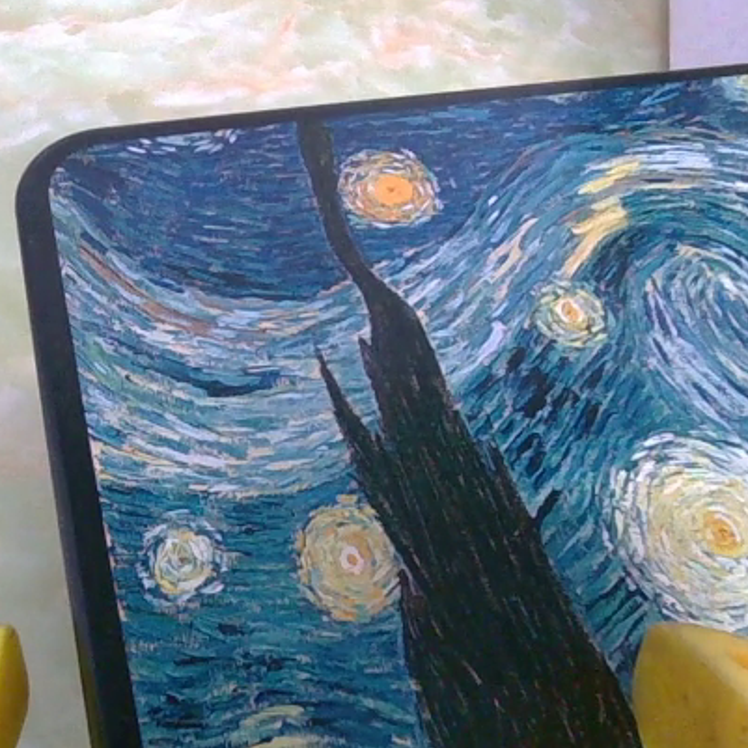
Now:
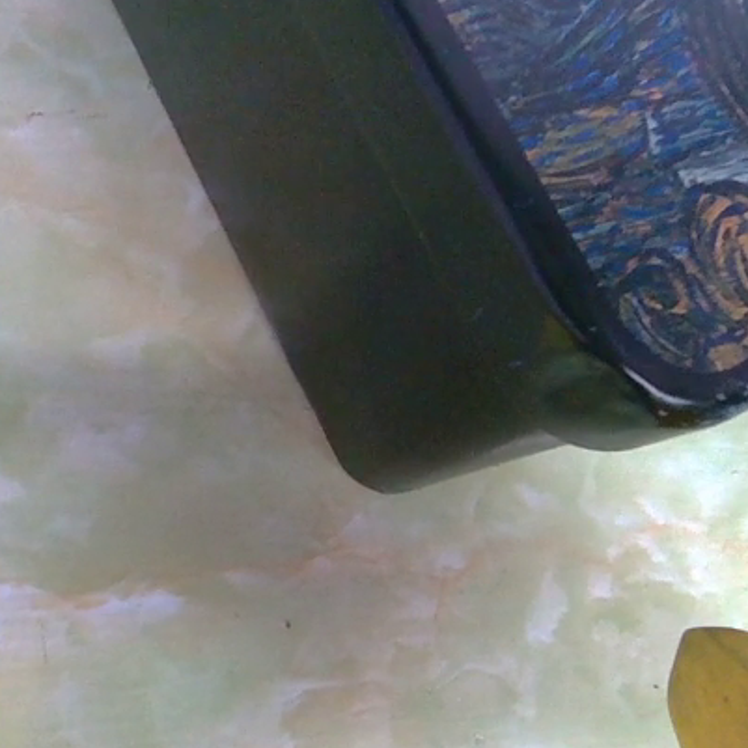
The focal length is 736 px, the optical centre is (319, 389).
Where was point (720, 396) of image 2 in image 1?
moved
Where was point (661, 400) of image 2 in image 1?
moved
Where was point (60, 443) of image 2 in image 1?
out of view
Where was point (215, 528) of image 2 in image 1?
out of view
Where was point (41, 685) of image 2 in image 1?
out of view
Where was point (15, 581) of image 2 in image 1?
out of view
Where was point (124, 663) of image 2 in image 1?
out of view
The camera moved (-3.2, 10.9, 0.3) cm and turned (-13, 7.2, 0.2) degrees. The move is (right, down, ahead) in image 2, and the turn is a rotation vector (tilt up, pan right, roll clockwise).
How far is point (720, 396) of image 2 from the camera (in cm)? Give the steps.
Match in image 1: it moved, so can't triangulate
Depth by eye ≈ 7.0 cm
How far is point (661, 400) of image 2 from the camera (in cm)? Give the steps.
Match in image 1: it moved, so can't triangulate
Depth by eye ≈ 6.9 cm
